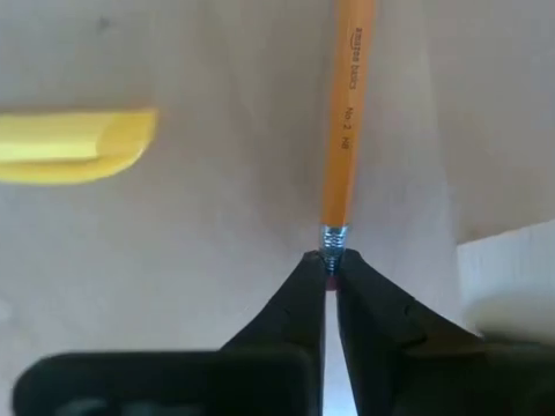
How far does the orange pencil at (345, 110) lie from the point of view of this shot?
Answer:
roughly 9.2 centimetres
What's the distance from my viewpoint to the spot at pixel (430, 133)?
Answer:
roughly 9.7 centimetres
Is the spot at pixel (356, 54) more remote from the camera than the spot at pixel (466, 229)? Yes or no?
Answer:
no
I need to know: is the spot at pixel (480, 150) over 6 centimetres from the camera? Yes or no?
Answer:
yes
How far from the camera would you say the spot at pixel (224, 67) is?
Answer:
roughly 9.1 centimetres
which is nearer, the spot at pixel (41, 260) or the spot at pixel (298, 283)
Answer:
the spot at pixel (298, 283)
